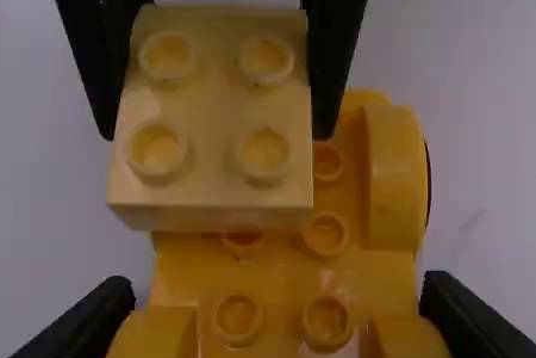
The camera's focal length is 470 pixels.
the pale block at pixel x=213, y=117 vertical displacement from end effector boresight, wrist camera	Up 0.041 m.
the pale block at pixel x=213, y=117 L/R of the gripper	Left.
the pale block at pixel x=213, y=117 camera range	0.077 m.
